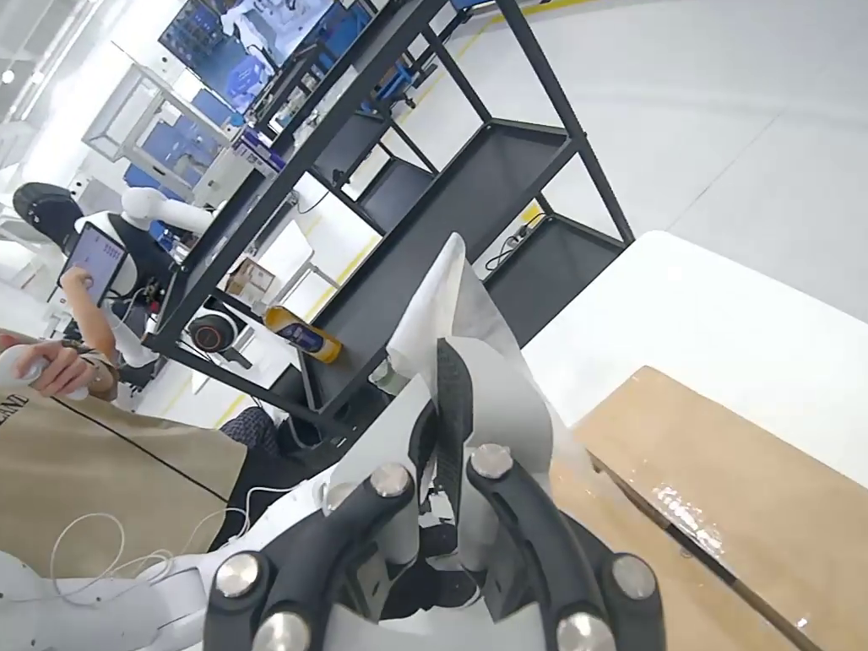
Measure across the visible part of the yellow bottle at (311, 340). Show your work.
True size ≈ 17.8 cm
Edges: (265, 312), (337, 356)
Apparent size = √((337 - 265)² + (356 - 312)²) = 84 px
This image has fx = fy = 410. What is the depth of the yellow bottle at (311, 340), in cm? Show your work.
Depth = focal length · true size / apparent size = 410 · 17.8 / 84 = 86.9 cm
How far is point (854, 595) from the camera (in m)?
0.25
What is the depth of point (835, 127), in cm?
112.9
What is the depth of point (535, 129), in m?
0.83
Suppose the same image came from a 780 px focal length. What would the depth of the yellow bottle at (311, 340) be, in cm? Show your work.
Depth = focal length · true size / apparent size = 780 · 17.8 / 84 = 165.3 cm
